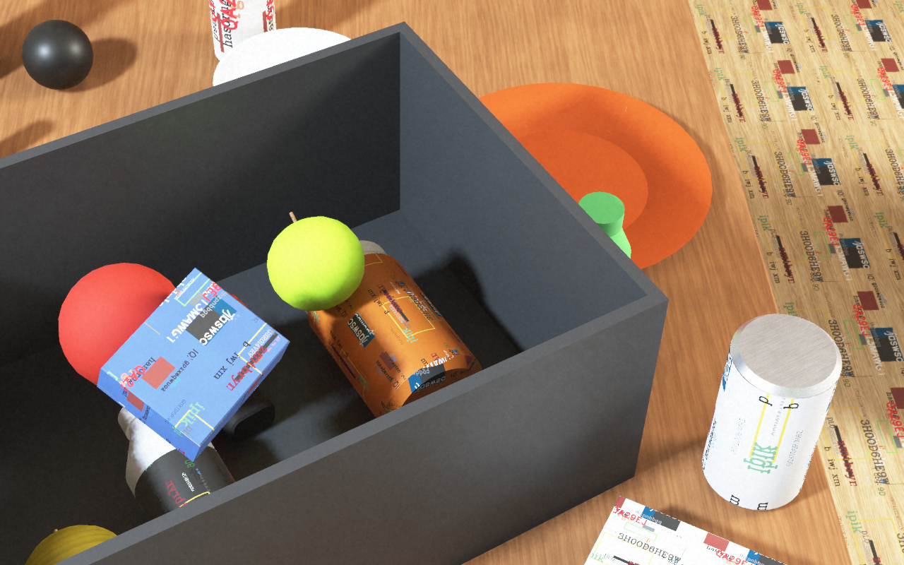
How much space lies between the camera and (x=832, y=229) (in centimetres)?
236.9

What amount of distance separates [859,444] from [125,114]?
1275mm

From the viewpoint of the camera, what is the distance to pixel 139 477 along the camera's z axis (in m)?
0.88

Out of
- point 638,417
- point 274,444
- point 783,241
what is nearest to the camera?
point 638,417

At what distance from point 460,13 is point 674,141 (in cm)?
24.9

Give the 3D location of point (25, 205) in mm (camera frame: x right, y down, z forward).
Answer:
(-268, -49, 916)

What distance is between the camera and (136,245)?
3.247ft

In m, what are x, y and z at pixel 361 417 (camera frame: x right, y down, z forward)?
(-0.060, 0.090, 0.974)

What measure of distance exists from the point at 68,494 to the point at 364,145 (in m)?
0.32

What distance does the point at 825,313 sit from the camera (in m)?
2.24

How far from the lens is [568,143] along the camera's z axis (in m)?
1.17

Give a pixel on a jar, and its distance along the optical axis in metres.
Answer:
[391,337], 0.927 metres

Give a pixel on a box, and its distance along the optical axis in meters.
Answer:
(192,364), 0.809 meters

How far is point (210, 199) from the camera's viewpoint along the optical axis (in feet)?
3.28

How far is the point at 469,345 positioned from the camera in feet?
3.35

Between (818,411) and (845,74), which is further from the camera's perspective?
(845,74)

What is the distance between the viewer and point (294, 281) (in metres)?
0.91

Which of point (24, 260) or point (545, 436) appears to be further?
point (24, 260)

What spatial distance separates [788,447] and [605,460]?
0.369ft
